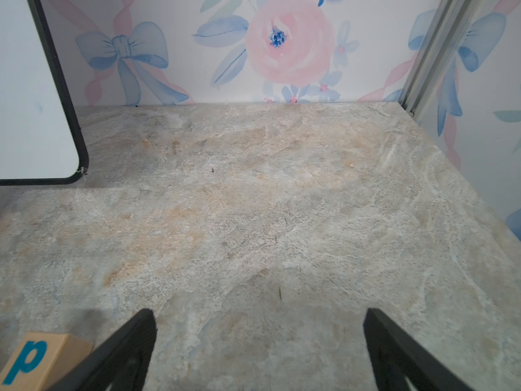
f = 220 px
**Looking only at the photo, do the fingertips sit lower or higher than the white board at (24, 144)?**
lower

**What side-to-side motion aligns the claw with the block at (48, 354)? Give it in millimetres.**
left 130 mm

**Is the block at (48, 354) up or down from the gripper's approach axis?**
down

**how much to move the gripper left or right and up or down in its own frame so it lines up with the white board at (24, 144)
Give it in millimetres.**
left 197 mm and up 43 mm

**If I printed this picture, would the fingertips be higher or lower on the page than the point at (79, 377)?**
higher

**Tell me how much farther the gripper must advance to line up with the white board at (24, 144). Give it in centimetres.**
11.3 cm

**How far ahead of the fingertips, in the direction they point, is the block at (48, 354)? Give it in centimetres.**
1.4 cm

